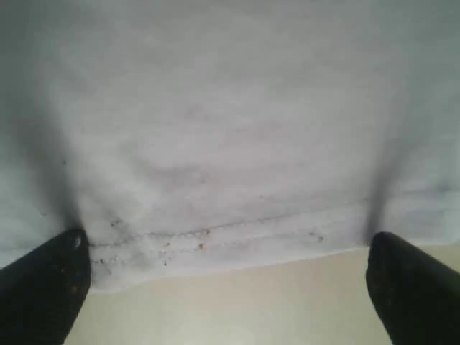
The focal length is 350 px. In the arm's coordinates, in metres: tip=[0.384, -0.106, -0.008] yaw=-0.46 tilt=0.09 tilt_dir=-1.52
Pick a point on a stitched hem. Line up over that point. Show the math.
Stitched hem: at (216, 241)
Where the gripper would land: (225, 224)
Gap right in the picture ~ -0.003 m
Gap up in the picture ~ -0.007 m
Picture right, in the arm's axes = (cos(yaw), sin(yaw)) = (cos(-0.46), sin(-0.46)) = (0.896, -0.444)
Picture up, in the arm's axes = (-sin(yaw), cos(yaw)) = (0.444, 0.896)
Move = gap right * picture right + gap up * picture up = -0.003 * (0.896, -0.444) + (-0.007) * (0.444, 0.896) = (-0.006, -0.005) m
New position = tip + move = (0.384, -0.106) + (-0.006, -0.005) = (0.378, -0.111) m
Distance to move = sqrt((-0.006)**2 + (-0.005)**2) = 0.008 m
Lined up to begin with (within 0.02 m)? 0.008 < 0.02, so yes
